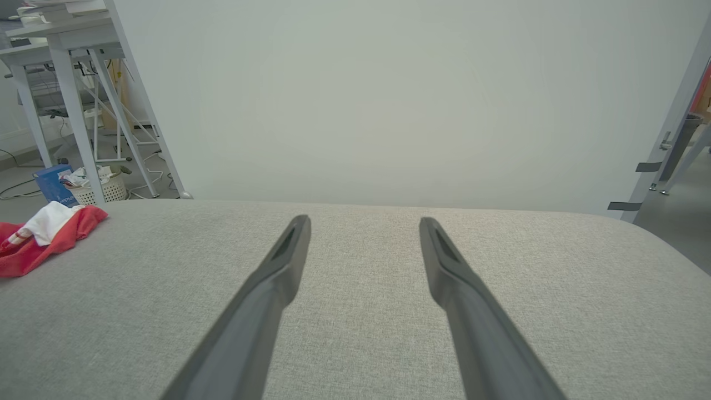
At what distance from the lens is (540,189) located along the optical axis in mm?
588

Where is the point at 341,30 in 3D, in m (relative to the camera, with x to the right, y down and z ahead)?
(-0.026, -0.331, 0.534)

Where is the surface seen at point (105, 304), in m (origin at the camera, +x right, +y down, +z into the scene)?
(-0.281, 0.119, 0.296)

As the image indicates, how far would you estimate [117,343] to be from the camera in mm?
254

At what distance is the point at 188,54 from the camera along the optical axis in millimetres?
629

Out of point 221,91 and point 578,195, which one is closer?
point 578,195

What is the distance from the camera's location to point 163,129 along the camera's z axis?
0.755 metres

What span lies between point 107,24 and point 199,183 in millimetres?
518

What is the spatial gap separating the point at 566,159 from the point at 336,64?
1.677ft

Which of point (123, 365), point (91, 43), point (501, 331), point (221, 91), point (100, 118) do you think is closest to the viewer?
point (501, 331)

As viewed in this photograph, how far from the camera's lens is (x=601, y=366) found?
0.212 meters

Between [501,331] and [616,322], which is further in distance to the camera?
[616,322]

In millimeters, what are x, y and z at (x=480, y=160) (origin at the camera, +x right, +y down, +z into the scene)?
(272, -82, 591)

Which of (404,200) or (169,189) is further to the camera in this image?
(169,189)

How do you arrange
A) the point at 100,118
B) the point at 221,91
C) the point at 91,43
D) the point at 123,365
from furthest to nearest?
the point at 100,118, the point at 91,43, the point at 221,91, the point at 123,365

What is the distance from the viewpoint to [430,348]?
0.766 ft

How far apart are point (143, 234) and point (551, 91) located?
74.6cm

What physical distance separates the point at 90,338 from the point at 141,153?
2.394 metres

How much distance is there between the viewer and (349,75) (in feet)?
1.872

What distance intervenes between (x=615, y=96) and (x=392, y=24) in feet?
1.399

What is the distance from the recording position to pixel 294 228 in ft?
0.333

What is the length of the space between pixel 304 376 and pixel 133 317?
0.662 ft

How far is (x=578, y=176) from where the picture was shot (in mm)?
557
